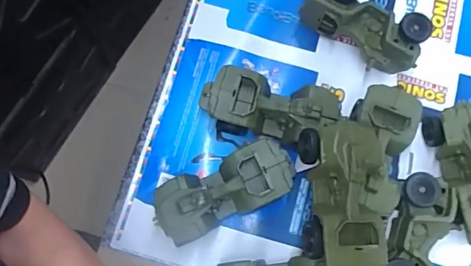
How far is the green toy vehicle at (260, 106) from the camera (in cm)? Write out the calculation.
Opposite edges: (203, 85), (340, 118)
Physical size: about 19.5 cm
Apparent size = sqrt((340 - 203)^2 + (118 - 85)^2) = 141 px
Focal length: about 440 px
Distance = focal length * physical size / apparent size = 440 * 19.5 / 141 = 60.9 cm
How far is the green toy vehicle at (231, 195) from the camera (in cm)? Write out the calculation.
Opposite edges: (157, 224), (290, 158)
Physical size: about 19.6 cm
Apparent size = sqrt((290 - 157)^2 + (224 - 158)^2) = 148 px
Distance = focal length * physical size / apparent size = 440 * 19.6 / 148 = 58.3 cm
